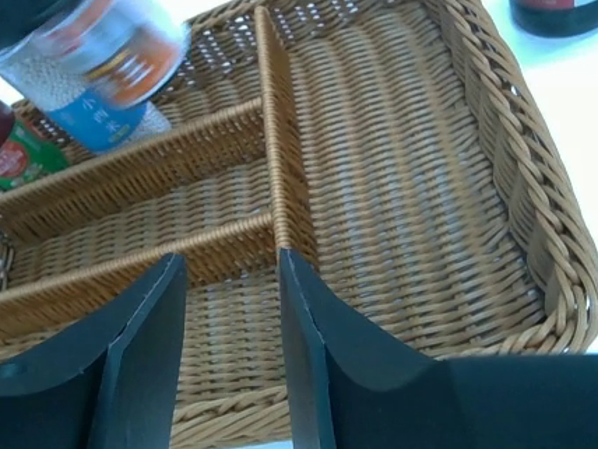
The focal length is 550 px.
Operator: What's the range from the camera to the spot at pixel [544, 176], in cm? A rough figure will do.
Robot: approx. 25 centimetres
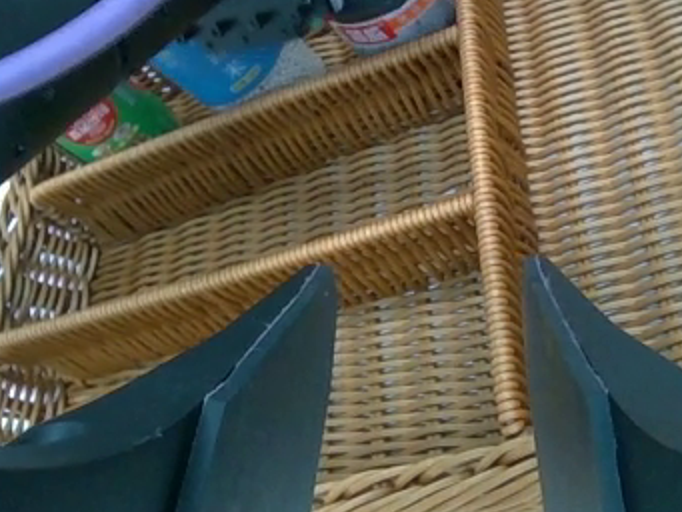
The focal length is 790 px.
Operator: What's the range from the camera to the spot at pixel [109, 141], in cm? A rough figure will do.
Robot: approx. 41 centimetres
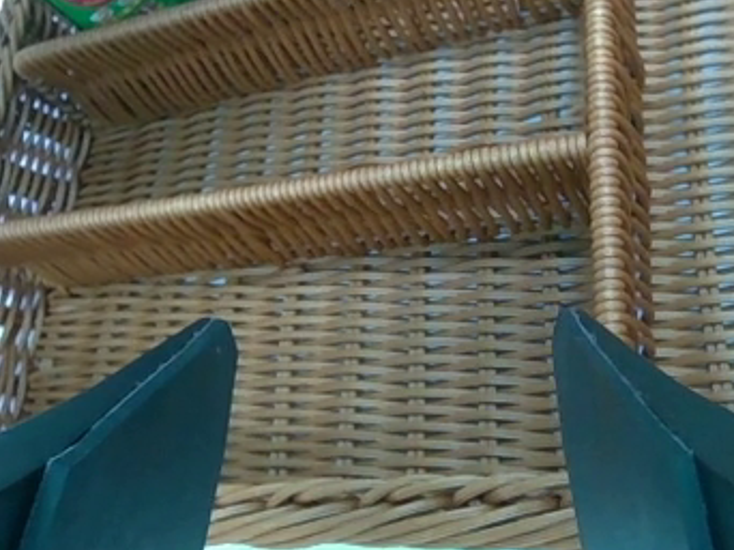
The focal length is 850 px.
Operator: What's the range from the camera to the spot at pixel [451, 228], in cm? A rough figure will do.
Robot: approx. 28 centimetres
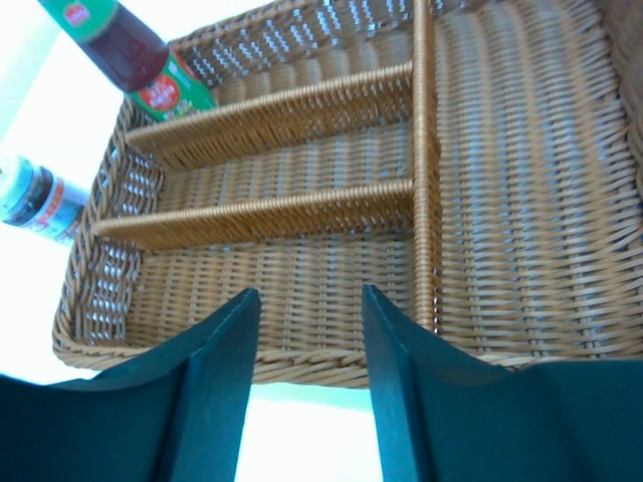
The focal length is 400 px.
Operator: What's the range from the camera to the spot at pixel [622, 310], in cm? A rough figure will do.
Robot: approx. 19 centimetres
